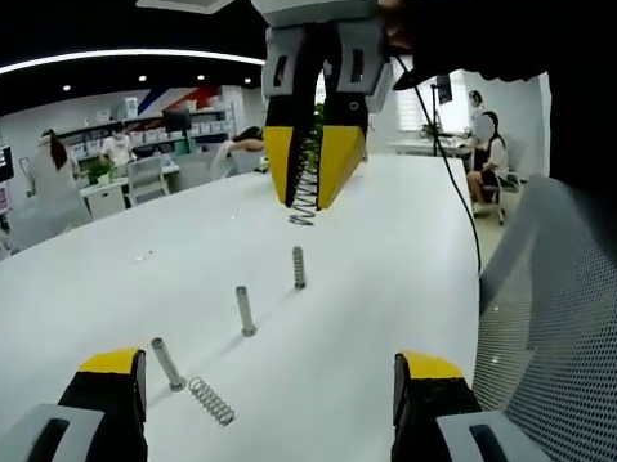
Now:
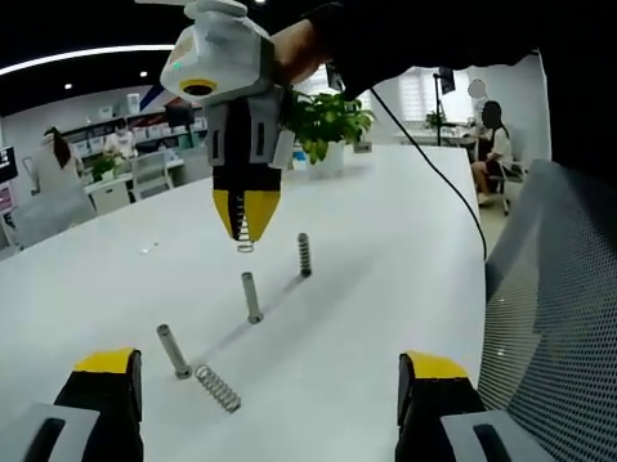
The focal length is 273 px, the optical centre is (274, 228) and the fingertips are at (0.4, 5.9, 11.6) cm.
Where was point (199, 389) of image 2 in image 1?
[192, 401]
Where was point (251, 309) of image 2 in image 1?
[245, 322]
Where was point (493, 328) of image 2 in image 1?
[488, 336]
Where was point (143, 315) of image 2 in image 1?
[138, 325]
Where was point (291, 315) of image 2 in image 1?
[286, 329]
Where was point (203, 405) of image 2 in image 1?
[197, 418]
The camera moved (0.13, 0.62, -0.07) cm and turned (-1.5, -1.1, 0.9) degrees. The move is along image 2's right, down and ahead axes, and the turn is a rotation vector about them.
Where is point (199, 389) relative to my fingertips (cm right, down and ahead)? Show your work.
Match in image 1: (192, 401)
Lens distortion: too large to triangulate
Estimated depth ~ 20.2 cm
Right of the camera ~ -6.6 cm
Down from the camera ~ 14.0 cm
From the fingertips = (right, down, depth) - fingertips = (-6.6, 14.0, 20.2) - (0.4, 5.9, 11.6) = (-7.0, 8.1, 8.6) cm
Would closing now pinch that exact spot? no
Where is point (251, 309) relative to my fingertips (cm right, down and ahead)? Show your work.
Match in image 1: (245, 322)
Lens distortion: small
With the camera's turn undone = (245, 322) rotated by (1.5, 1.1, -0.9) degrees = (252, 314)
Parallax in y = 314 - 309 = 5 px, too small to triangulate
Estimated depth ~ 28.0 cm
Right of the camera ~ -2.4 cm
Down from the camera ~ 8.6 cm
From the fingertips = (right, down, depth) - fingertips = (-2.4, 8.6, 28.0) - (0.4, 5.9, 11.6) = (-2.8, 2.7, 16.4) cm
Would closing now pinch that exact spot? no
